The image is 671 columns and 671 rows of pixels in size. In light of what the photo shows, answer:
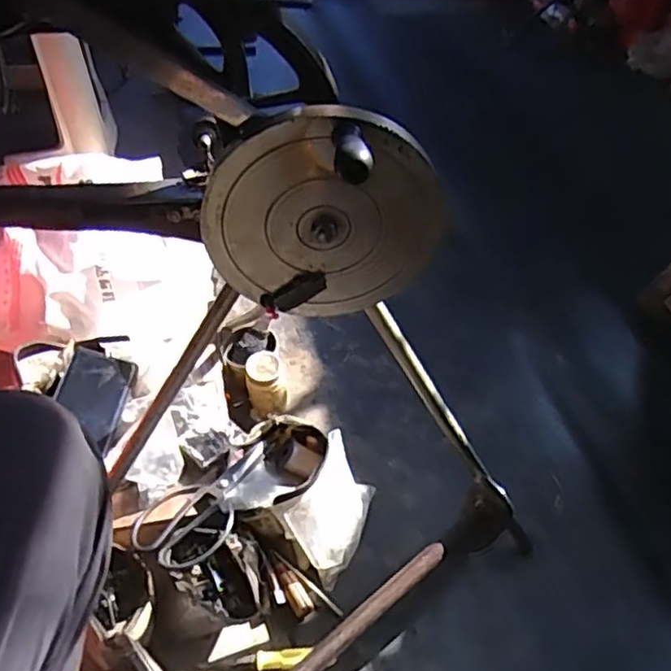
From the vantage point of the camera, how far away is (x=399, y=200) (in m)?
0.444

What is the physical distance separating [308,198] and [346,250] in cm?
5.2

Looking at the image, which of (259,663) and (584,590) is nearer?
(259,663)

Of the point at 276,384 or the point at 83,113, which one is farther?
the point at 83,113

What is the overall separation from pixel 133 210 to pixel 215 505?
0.345m

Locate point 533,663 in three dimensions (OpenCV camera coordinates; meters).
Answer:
(0.202, 0.335, 0.679)

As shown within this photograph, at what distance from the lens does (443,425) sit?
0.630 m

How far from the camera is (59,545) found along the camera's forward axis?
361 millimetres

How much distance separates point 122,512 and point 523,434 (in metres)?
0.515

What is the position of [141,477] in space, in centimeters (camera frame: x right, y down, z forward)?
(-20.0, 14.5, 67.4)

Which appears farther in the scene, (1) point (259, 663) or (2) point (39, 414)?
(1) point (259, 663)

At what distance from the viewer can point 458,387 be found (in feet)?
2.933

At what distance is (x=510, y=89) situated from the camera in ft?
5.058

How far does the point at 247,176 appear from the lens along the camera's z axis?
42.2 cm

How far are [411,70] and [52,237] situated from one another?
103.4 centimetres

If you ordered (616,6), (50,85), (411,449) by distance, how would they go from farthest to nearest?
(616,6) > (50,85) > (411,449)

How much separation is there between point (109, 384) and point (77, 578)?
35.7 cm

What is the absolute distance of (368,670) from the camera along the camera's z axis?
66.2cm

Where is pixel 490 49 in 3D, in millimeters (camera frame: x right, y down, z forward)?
(368, -683, 1559)

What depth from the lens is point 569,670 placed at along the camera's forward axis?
2.217ft

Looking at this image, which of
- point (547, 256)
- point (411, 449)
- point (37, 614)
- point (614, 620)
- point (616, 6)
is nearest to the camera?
point (37, 614)

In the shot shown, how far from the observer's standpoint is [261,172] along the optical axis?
0.421m

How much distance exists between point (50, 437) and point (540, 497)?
62.9 centimetres
